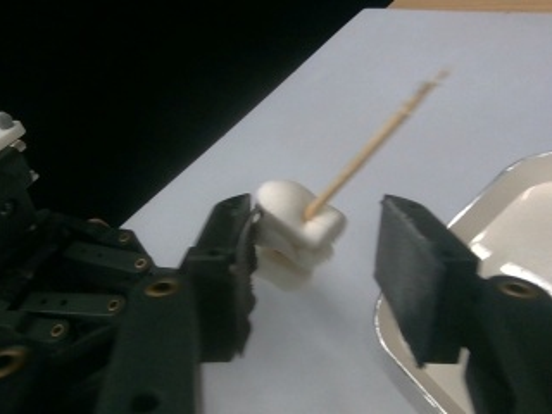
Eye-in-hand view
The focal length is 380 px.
depth of point (321, 387)
Measure in mm. Just the number.
Answer:
213
How far into the scene is point (147, 213), counting from the camera? Measure in mm. Just the number.
Answer:
455
How far does point (547, 269) lie from the point of view of this shot? Measure in mm. Just the number.
Answer:
187
Using depth, how far is point (321, 387) from point (116, 195)? Measure in mm. Just the number.
Answer:
850
Please identify which of point (383, 21) and point (133, 325) is nearest the camera.
Answer:
point (133, 325)
does the camera sit more than 500 millimeters from point (116, 195)
Answer:
yes
distance from camera to point (373, 363)? Measure in mm. Just the number.
Answer:
206
